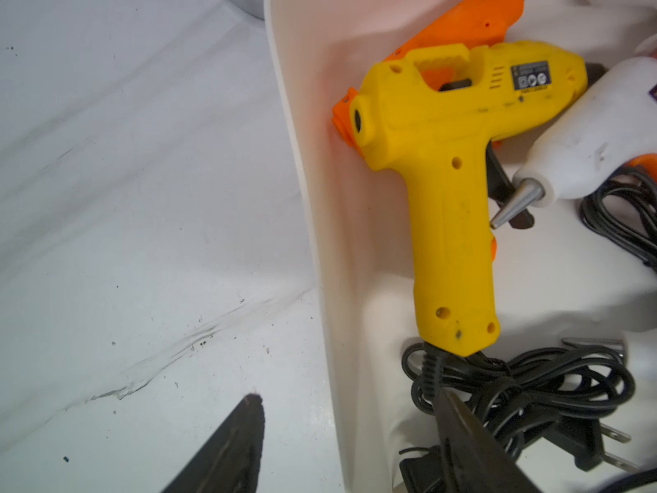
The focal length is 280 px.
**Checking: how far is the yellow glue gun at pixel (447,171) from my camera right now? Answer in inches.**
around 4.1 inches

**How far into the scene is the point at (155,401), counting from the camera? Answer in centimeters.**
around 19.5 centimeters

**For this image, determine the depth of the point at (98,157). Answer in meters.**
around 0.196 meters

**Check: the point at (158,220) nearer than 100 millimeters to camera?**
no

